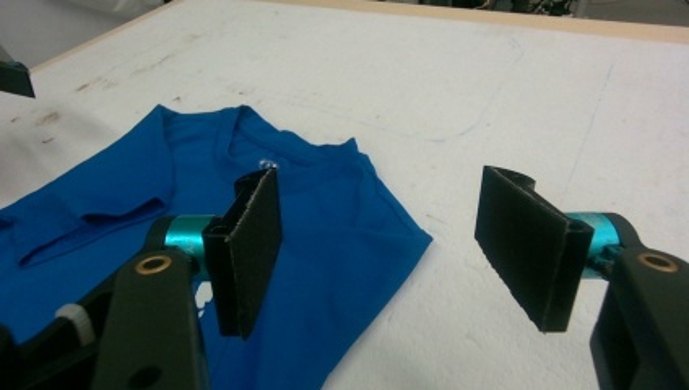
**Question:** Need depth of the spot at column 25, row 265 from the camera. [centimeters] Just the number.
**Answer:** 24.0

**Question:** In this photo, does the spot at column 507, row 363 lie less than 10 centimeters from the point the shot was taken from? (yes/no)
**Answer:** No.

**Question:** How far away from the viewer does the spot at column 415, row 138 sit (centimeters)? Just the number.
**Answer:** 26.7

